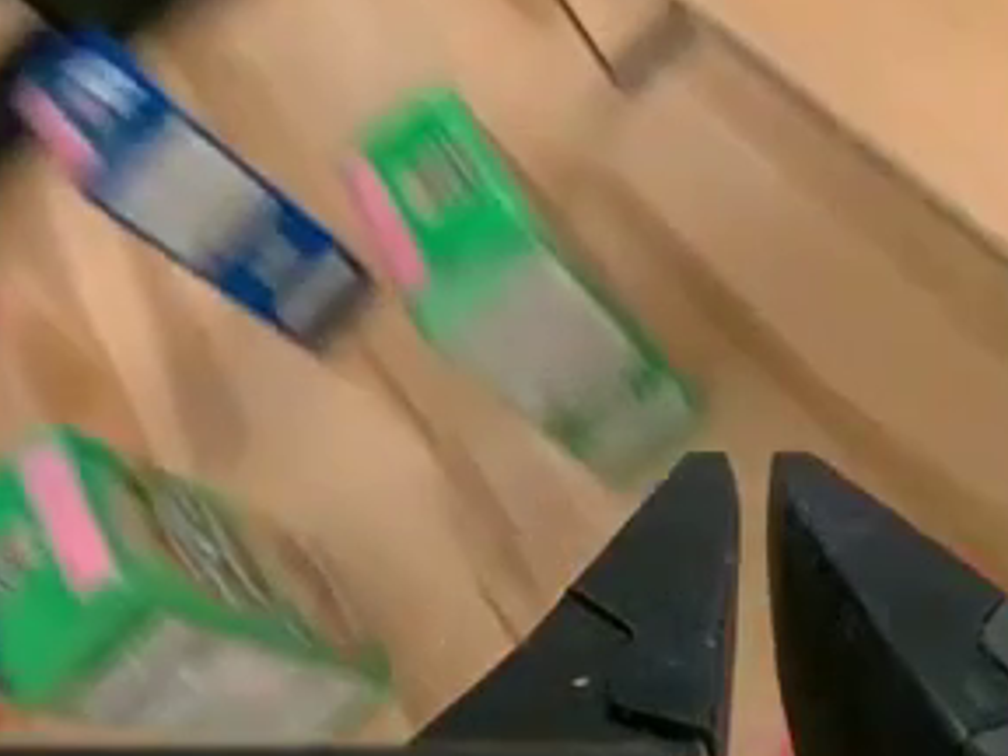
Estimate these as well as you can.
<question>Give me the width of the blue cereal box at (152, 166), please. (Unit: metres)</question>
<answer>Close to 0.041 metres.</answer>
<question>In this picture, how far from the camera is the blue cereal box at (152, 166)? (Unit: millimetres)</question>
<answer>It's roughly 371 millimetres from the lens.</answer>
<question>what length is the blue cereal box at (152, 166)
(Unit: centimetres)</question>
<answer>around 13.9 centimetres</answer>
